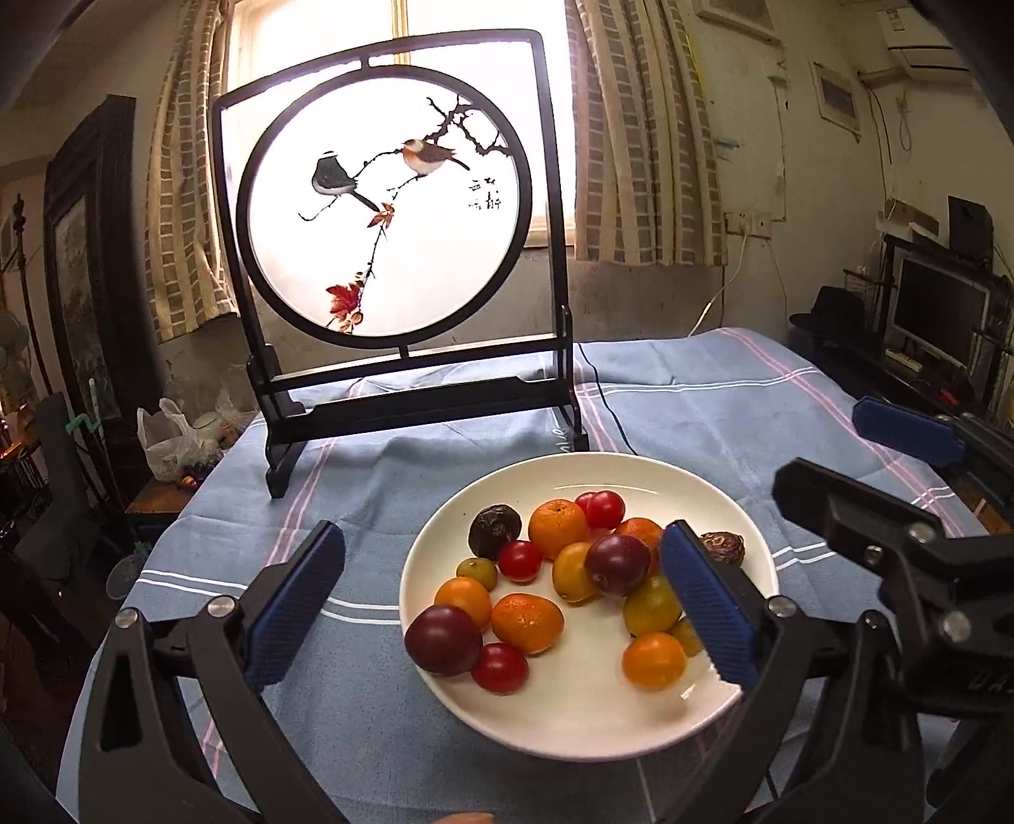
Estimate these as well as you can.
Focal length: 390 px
Give your best guess for how wide the dark wrinkled fruit at (x=494, y=527) is. Measure in m. Tell me briefly. 0.029 meters, roughly.
Which is nearer to us in this shot, the dark wrinkled fruit at (x=494, y=527) or the orange at (x=526, y=622)? Tell me briefly. The orange.
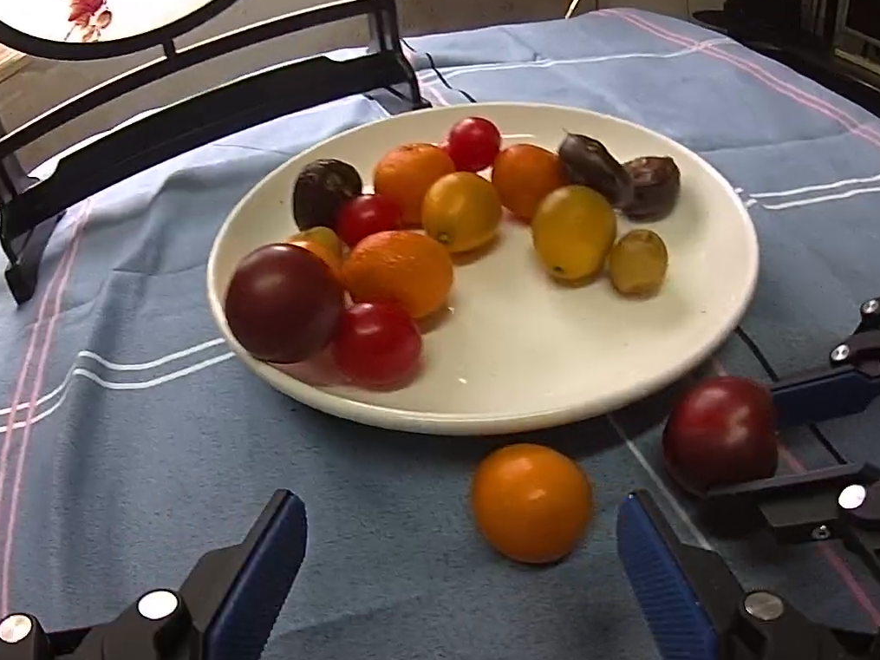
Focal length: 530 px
Give your best guess for how wide the orange at (x=533, y=499) is. Measure in m. Tell me briefly. 0.035 meters, roughly.
Which is nearer to us in this shot, the dark wrinkled fruit at (x=326, y=183) or the orange at (x=533, y=499)? Tell me briefly. The orange.
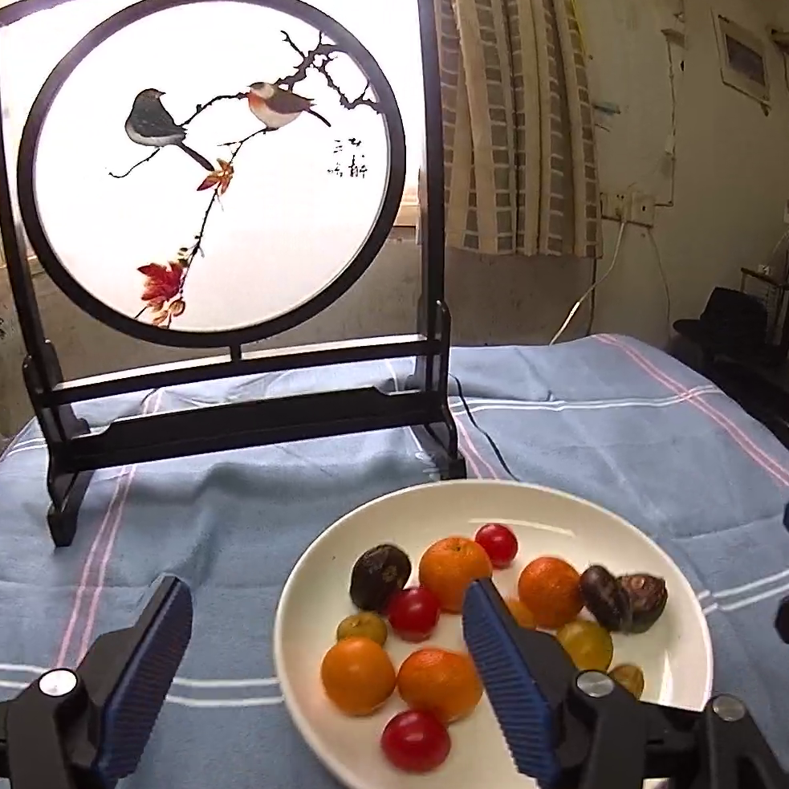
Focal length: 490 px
Which is nearer to us in this shot, the red fruit at (x=415, y=740) or the dark wrinkled fruit at (x=380, y=573)? Tell me briefly. The red fruit.
